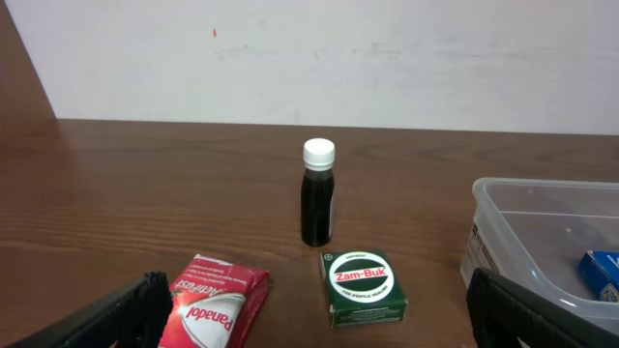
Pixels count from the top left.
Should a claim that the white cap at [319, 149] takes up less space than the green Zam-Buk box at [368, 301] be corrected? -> no
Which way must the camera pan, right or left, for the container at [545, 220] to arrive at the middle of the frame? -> right
